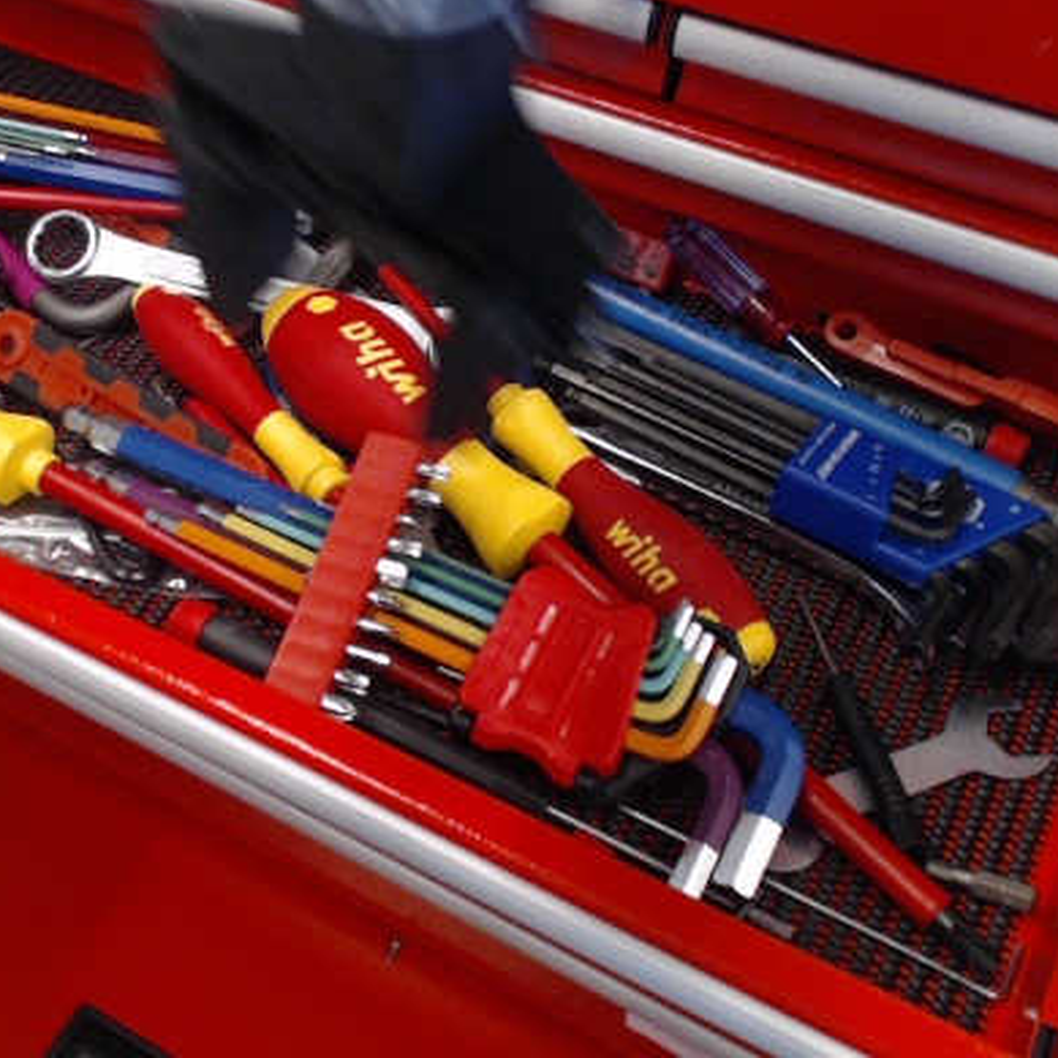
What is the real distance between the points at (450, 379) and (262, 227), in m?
0.058
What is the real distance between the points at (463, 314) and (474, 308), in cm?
0.2
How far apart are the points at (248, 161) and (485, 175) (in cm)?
5.1
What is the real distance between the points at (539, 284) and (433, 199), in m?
0.025
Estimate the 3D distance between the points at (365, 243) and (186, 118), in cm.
4.3
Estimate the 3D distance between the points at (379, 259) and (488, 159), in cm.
3.2
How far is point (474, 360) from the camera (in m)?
0.305
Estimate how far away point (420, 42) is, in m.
0.256
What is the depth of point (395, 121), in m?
0.277
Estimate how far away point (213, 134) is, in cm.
31.8
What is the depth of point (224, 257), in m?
0.337
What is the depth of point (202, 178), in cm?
31.7
